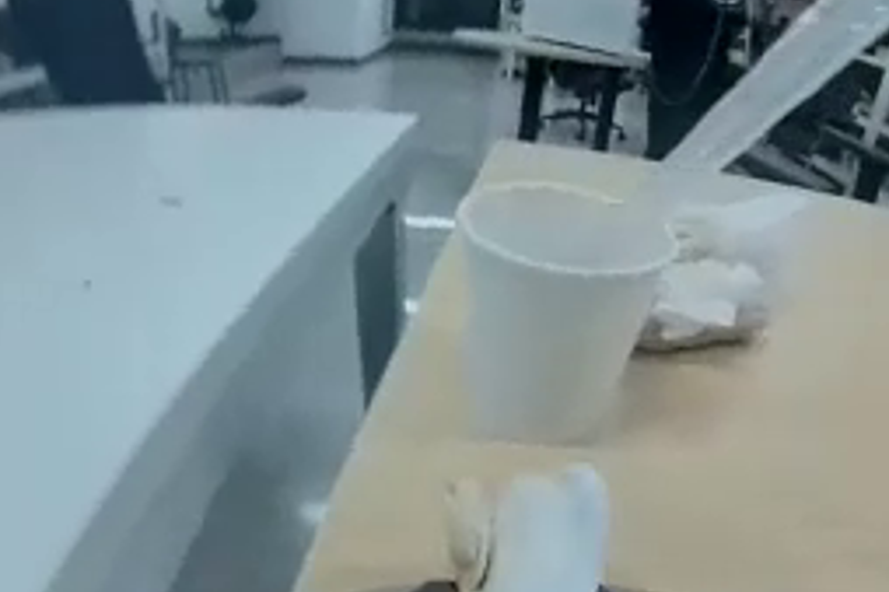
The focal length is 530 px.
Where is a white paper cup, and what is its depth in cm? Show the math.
Pixel: (526, 232)
Opposite edges: (567, 187), (567, 439)
Span in pixels = 439 - 187 = 252 px
Physical span ≈ 9.5 cm
Distance = focal length × physical span / span in pixels = 530 × 9.5 / 252 = 20.0 cm
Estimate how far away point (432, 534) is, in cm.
14.8
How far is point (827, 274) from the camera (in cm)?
33.1
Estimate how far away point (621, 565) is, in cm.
14.3
